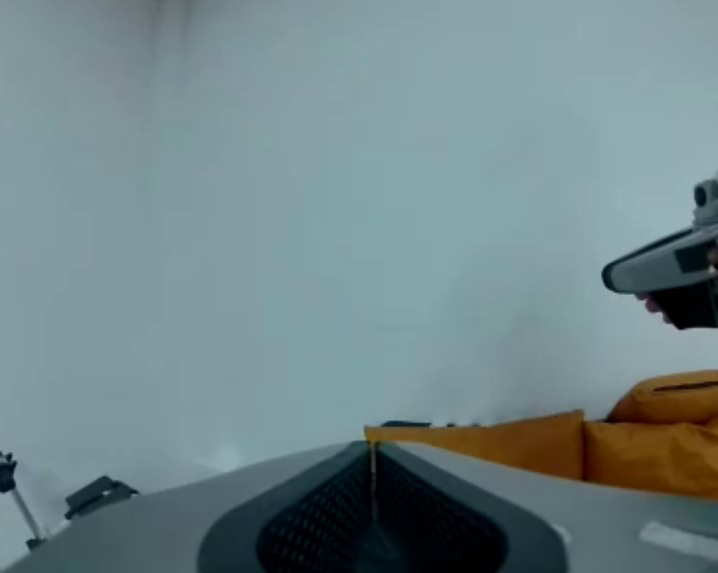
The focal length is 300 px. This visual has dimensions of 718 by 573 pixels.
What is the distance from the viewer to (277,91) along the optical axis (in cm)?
91.5

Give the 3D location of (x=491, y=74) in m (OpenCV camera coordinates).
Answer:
(0.354, -0.595, 0.684)

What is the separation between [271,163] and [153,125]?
0.743 metres

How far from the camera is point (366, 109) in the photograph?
816mm

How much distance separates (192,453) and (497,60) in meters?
1.846

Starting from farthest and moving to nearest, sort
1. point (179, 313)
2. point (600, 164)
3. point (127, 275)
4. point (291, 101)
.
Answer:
point (179, 313)
point (127, 275)
point (291, 101)
point (600, 164)

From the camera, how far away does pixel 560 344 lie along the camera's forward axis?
679mm

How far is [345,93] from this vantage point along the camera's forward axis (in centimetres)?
83.5

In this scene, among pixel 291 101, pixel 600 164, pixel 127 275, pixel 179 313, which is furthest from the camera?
pixel 179 313

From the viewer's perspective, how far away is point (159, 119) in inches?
43.90

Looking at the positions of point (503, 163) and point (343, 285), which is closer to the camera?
point (503, 163)

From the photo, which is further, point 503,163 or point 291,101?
point 291,101

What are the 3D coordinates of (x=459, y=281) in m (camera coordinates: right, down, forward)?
(0.268, -0.015, 0.765)

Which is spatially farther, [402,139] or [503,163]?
[402,139]

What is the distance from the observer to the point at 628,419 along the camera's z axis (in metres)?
0.533

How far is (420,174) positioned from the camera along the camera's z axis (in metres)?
0.780

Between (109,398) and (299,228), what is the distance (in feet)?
3.029

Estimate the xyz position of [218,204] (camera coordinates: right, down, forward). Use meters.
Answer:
(-0.511, -0.300, 1.028)

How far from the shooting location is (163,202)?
1134 millimetres

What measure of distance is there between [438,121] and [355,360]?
28.92 inches

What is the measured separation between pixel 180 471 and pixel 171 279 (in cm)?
82.6

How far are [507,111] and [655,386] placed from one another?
78.5 centimetres

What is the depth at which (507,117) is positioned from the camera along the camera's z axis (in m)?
0.683
